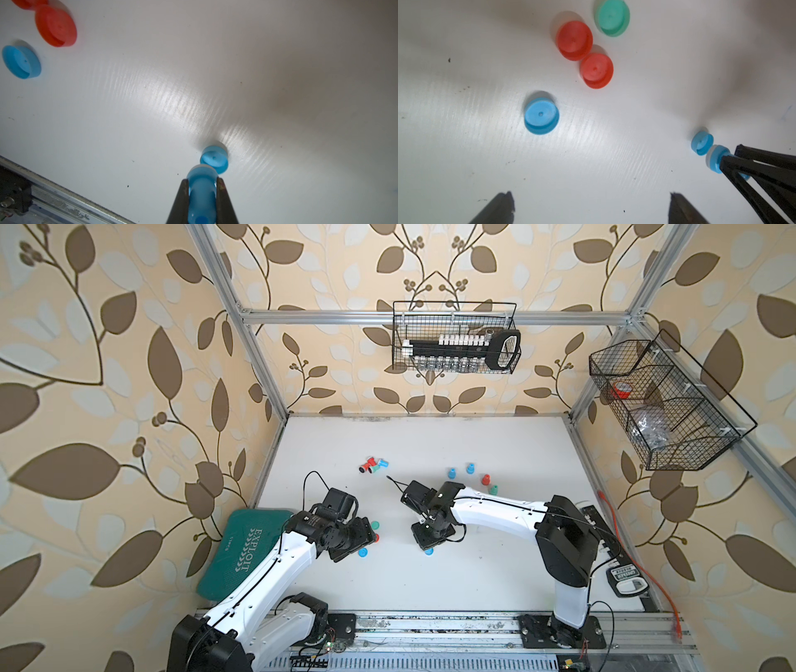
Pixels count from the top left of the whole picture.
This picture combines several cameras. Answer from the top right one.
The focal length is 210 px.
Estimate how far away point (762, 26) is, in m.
0.227
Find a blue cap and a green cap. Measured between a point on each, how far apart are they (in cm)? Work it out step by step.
Blue cap: pixel (541, 115), depth ≈ 16.1 cm
Green cap: pixel (612, 16), depth ≈ 15.9 cm
Difference in the image plane ≈ 8.9 cm
Depth difference = 16.1 - 15.9 = 0.2 cm
Total distance = √(difference in the image plane² + depth difference²) = √(8.9² + 0.2²) = 8.9 cm
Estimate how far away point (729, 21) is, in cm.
20.7
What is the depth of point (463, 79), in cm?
13.7
